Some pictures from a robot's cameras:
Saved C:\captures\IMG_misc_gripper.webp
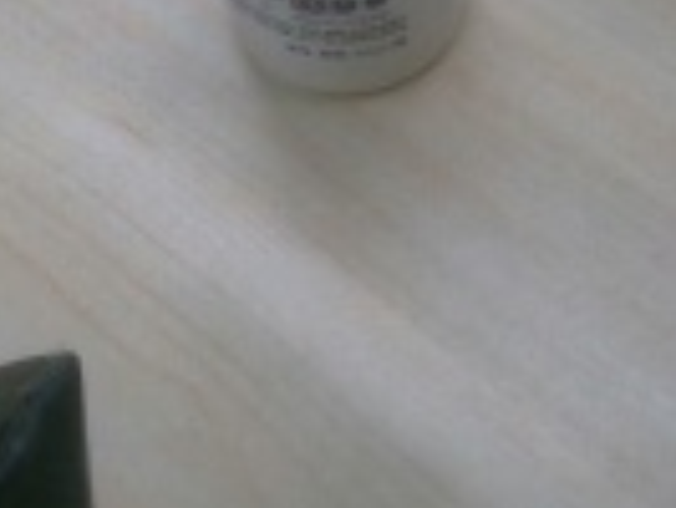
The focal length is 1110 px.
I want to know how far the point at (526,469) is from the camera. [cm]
Approx. 12.3 cm
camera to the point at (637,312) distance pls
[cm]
Approx. 12.8 cm
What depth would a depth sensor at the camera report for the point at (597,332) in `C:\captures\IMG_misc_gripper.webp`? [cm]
Approx. 12.8 cm
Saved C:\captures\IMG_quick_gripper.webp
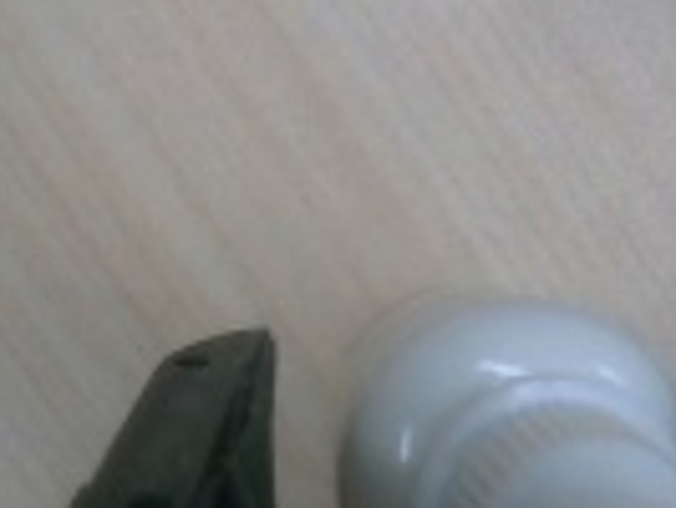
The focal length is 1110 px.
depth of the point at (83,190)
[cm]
Approx. 13.8 cm
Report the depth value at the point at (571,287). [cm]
Approx. 13.9 cm
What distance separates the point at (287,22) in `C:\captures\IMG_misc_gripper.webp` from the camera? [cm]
Approx. 12.8 cm
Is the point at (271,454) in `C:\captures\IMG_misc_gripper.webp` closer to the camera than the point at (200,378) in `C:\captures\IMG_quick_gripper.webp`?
No
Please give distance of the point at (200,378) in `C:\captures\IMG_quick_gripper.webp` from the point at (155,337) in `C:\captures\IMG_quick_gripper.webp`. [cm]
Approx. 4.5 cm
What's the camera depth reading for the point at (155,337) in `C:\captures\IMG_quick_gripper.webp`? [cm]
Approx. 13.8 cm
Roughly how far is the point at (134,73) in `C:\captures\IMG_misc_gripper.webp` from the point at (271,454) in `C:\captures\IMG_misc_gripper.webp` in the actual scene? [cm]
Approx. 5.3 cm
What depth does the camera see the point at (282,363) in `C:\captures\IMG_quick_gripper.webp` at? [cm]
Approx. 13.8 cm
